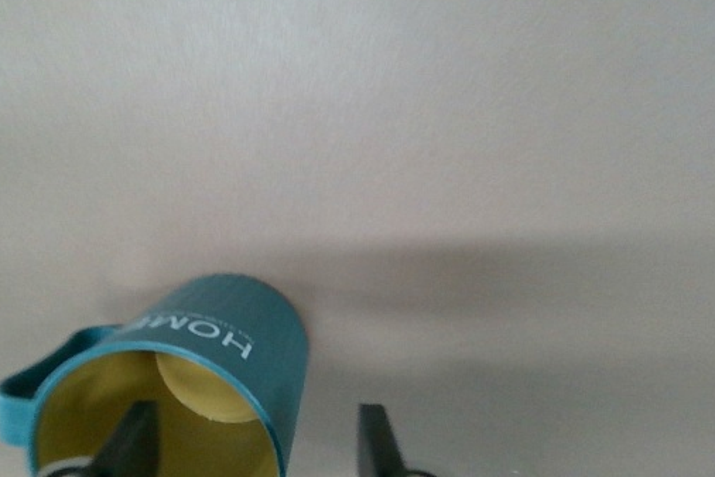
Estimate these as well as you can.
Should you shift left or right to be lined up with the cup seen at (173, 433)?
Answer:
left
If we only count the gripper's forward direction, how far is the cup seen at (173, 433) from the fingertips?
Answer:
67 millimetres
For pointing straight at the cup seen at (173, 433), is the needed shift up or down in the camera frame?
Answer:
down
